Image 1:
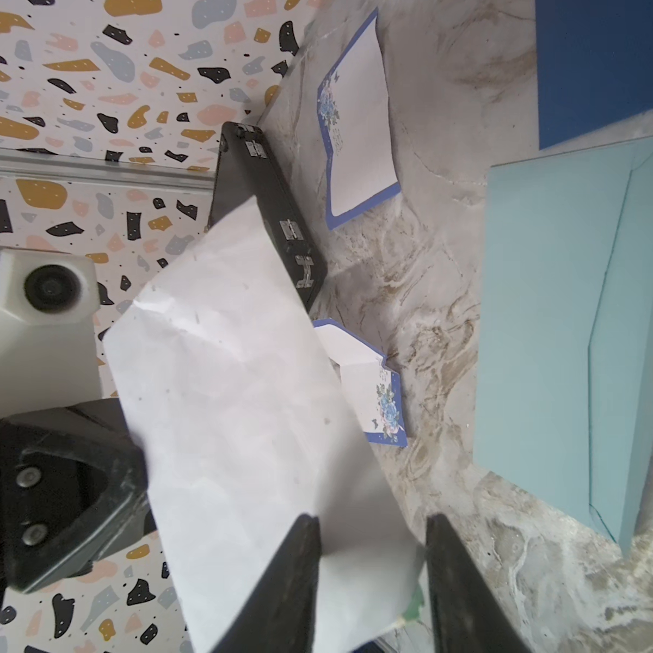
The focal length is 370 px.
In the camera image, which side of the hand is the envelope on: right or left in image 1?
right
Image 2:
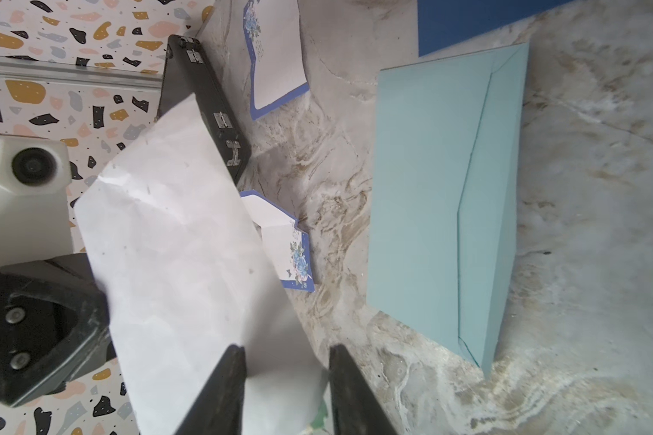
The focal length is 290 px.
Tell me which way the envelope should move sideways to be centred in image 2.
left
